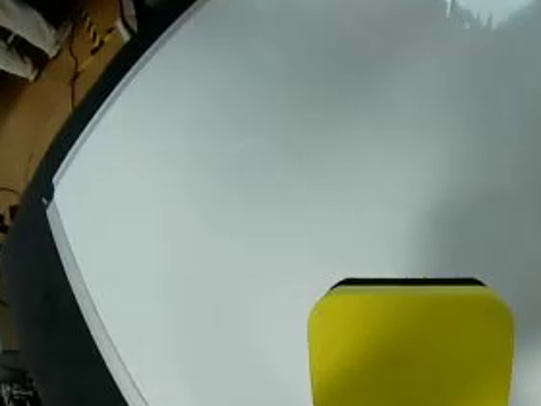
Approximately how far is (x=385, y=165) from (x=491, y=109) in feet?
0.218

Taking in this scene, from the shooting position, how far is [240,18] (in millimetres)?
305

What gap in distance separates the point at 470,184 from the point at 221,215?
14.8 centimetres

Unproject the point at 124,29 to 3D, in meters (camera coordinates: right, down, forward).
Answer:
(-0.543, -0.597, 1.265)

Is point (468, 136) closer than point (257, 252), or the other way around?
point (468, 136)

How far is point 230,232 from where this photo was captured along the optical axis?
0.249 meters

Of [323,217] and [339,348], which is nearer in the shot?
[339,348]

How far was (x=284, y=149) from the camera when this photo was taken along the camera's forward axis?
24.6 centimetres

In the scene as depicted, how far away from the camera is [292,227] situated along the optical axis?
0.753 ft

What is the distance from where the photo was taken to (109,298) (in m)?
0.294

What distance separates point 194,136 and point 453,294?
238 mm

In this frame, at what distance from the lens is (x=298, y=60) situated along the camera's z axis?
263 millimetres

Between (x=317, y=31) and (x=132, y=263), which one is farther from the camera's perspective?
(x=132, y=263)

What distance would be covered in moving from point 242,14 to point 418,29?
14.4 centimetres

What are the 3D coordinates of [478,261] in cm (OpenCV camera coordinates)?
(9.9, 2.7, 17.6)

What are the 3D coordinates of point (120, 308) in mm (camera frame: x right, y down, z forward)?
(-116, 70, 285)

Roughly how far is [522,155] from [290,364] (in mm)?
167

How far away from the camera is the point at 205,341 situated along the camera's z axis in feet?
0.787

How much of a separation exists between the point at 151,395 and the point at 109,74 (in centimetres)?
29.8

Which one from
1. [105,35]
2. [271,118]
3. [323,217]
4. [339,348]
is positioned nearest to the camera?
[339,348]

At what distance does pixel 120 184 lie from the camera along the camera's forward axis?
1.038ft

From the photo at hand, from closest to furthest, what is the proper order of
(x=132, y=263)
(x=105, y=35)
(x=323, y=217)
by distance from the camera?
(x=323, y=217) → (x=132, y=263) → (x=105, y=35)

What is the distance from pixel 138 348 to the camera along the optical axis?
0.877 feet
